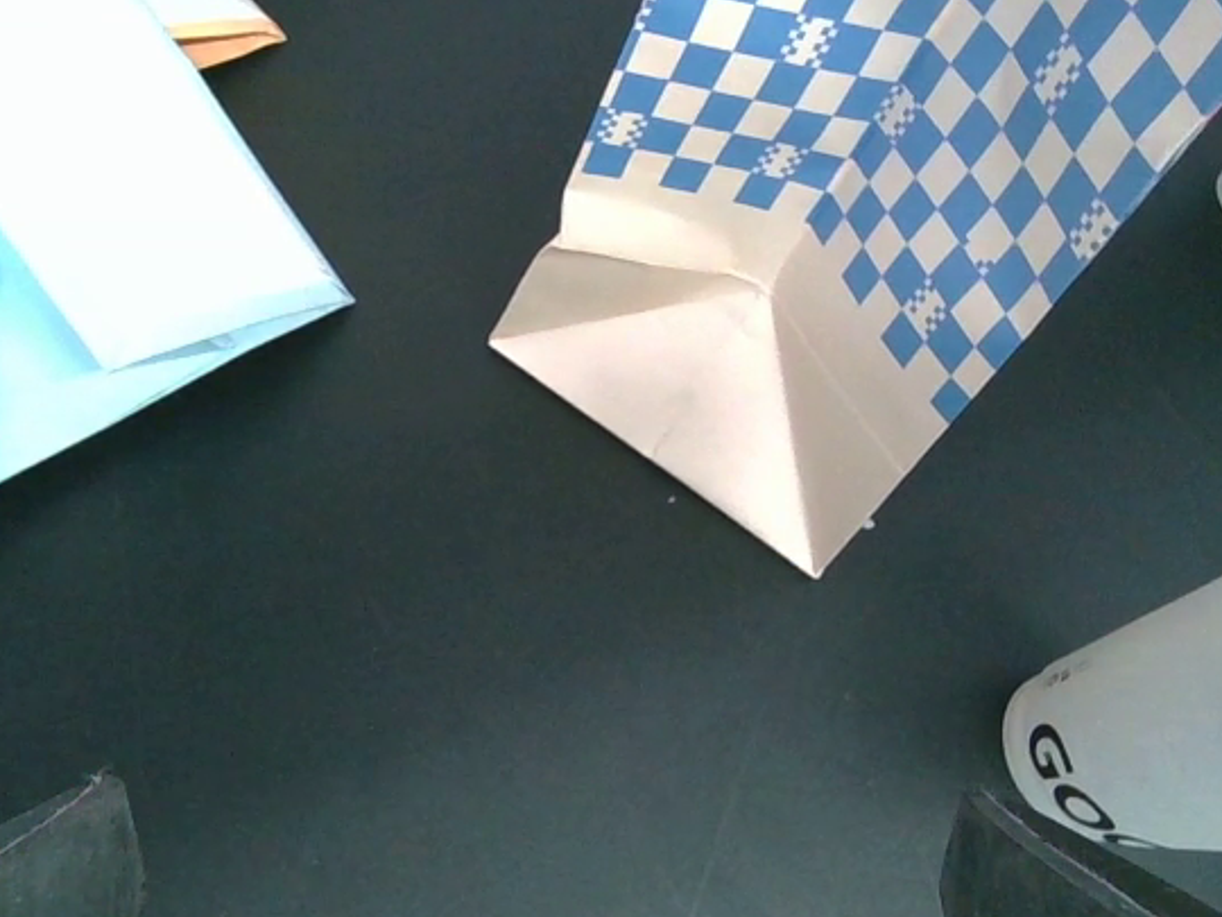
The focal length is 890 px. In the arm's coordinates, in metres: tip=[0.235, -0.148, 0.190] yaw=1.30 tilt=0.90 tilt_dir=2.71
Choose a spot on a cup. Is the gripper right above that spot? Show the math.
Cup: pixel (1132, 743)
Going straight down, the gripper lands at: (419, 909)
Offset right in the image ≈ 0.198 m
Offset up in the image ≈ 0.045 m
Image right, in the arm's axes = (cos(yaw), sin(yaw)) = (cos(1.30), sin(1.30)) = (0.267, 0.964)
Image up, in the arm's axes = (-sin(yaw), cos(yaw)) = (-0.964, 0.267)
Move = offset right · image right + offset up · image up = 0.198 · (0.267, 0.964) + 0.045 · (-0.964, 0.267) = (0.009, 0.203) m
Target = tip + move = (0.235, -0.148) + (0.009, 0.203) = (0.244, 0.055) m
Length of the move = √(0.009² + 0.203²) = 0.203 m
Lined up (within 0.02 m)? 0.203 ≥ 0.02, so no
